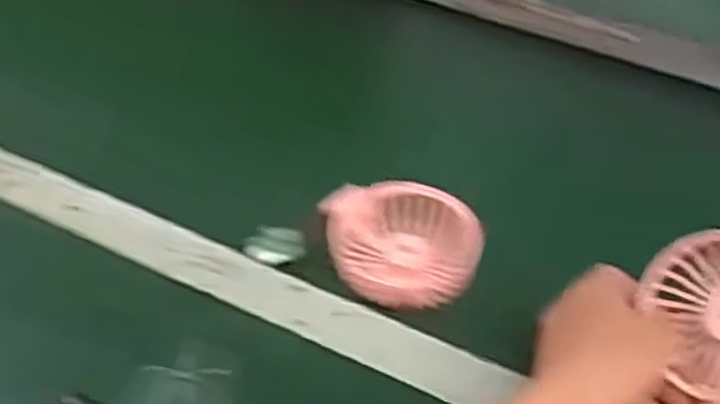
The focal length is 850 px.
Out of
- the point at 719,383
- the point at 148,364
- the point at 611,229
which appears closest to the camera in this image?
the point at 719,383

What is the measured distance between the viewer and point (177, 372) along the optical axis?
0.49 m

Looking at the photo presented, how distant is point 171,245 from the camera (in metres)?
0.57

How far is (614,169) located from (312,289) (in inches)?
15.10

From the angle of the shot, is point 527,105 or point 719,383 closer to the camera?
point 719,383

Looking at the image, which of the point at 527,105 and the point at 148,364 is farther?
the point at 527,105

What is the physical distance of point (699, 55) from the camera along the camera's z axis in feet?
2.35

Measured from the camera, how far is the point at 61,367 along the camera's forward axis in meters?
0.49

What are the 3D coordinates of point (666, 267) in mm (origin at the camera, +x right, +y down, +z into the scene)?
(165, 36, 450)

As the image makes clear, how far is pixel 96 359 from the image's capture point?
498 millimetres

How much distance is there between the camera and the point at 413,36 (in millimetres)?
899

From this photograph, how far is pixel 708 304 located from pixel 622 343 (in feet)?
0.29

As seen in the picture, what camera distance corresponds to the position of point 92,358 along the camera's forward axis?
499mm

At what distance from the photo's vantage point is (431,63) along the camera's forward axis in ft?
2.94

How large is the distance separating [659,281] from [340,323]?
18.6cm

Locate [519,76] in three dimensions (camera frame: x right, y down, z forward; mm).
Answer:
(159, -125, 843)

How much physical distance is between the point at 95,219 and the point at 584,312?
34.4 cm

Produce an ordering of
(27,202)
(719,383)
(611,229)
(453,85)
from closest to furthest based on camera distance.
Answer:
(719,383), (27,202), (611,229), (453,85)

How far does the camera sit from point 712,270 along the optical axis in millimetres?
461

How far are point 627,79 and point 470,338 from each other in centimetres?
30.0

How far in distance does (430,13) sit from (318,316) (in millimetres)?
464

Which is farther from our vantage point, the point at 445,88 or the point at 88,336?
the point at 445,88

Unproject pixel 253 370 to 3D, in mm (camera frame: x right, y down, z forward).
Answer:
(-63, 101, 506)
